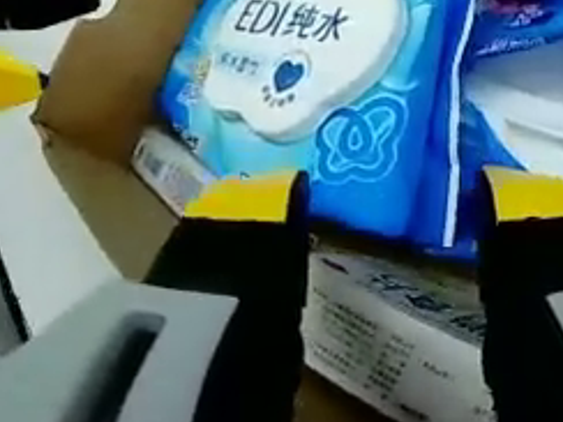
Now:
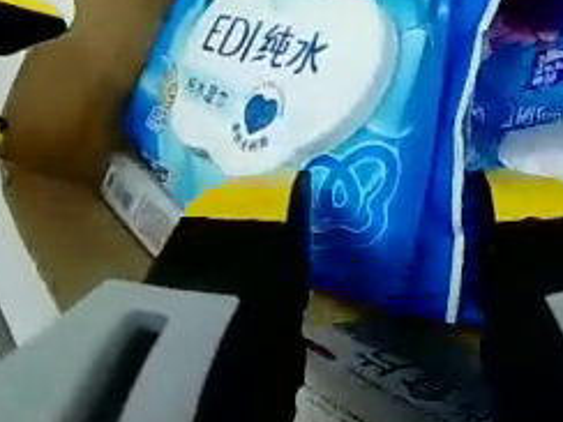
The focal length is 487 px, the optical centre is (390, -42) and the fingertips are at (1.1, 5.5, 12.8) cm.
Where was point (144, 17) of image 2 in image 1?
[183, 1]
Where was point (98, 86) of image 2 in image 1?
[133, 65]
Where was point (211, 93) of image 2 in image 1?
[242, 64]
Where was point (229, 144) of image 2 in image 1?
[259, 103]
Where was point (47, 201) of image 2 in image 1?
[84, 163]
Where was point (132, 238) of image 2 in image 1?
[160, 202]
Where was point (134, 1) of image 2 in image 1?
out of view
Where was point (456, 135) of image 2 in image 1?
[452, 85]
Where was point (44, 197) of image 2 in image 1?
[82, 159]
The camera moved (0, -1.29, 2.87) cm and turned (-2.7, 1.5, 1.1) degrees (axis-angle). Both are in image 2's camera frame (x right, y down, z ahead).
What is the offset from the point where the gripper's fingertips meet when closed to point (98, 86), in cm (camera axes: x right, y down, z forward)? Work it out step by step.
In image 1: (133, 65)
Lens distortion: too large to triangulate
Depth by eye ~ 19.5 cm
Right of the camera ~ -13.9 cm
Down from the camera ~ 6.1 cm
From the fingertips = (right, down, depth) - fingertips = (-13.9, 6.1, 19.5) - (1.1, 5.5, 12.8) = (-15.0, 0.6, 6.7) cm
Between the fingers? no
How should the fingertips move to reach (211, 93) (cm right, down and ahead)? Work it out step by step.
In image 1: (242, 64)
Lens distortion: too large to triangulate
Depth by eye ~ 16.9 cm
Right of the camera ~ -6.7 cm
Down from the camera ~ 5.1 cm
From the fingertips = (right, down, depth) - fingertips = (-6.7, 5.1, 16.9) - (1.1, 5.5, 12.8) = (-7.8, -0.4, 4.1) cm
Between the fingers? no
